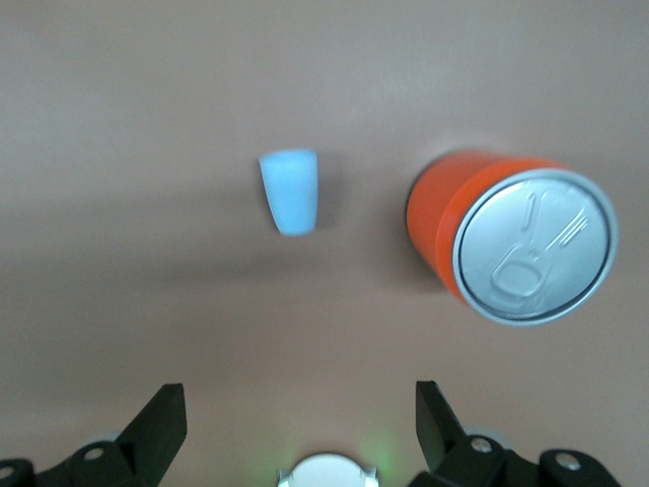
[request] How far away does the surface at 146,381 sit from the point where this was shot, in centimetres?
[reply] 68.2
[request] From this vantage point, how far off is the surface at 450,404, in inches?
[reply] 27.1
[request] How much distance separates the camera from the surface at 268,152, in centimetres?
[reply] 56.9
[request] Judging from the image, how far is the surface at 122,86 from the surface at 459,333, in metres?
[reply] 0.635
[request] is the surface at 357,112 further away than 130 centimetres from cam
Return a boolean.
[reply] false
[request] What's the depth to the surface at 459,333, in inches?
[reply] 25.6
